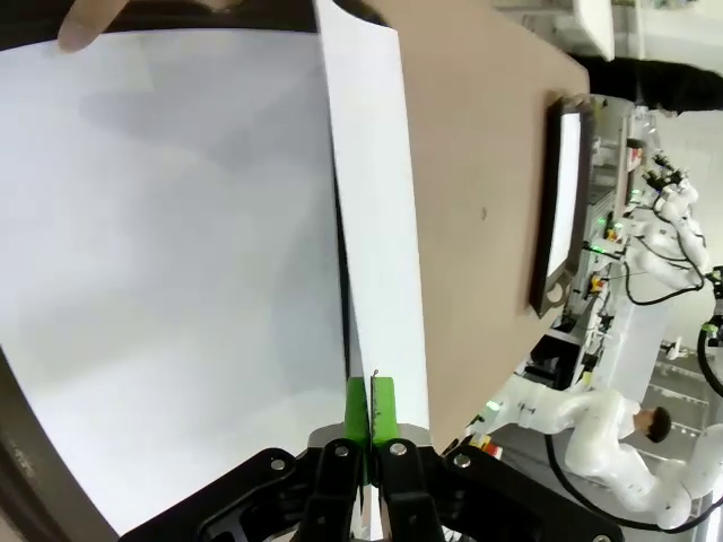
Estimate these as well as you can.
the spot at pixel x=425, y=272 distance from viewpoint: 14.9 inches
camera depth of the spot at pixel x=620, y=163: 67.5 inches
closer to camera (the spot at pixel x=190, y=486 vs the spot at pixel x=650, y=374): the spot at pixel x=190, y=486
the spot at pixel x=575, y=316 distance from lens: 93.0 inches
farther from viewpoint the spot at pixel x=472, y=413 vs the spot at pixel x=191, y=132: the spot at pixel x=472, y=413
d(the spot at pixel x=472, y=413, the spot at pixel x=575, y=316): 83.7 inches
